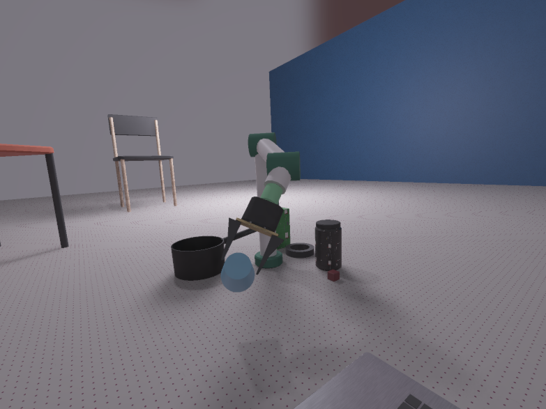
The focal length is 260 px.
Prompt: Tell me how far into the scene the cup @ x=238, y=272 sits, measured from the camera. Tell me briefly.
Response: 492 mm from the camera.

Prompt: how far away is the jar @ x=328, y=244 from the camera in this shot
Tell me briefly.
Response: I'd estimate 801 mm.

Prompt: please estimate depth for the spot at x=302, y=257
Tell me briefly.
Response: 943 mm or so.

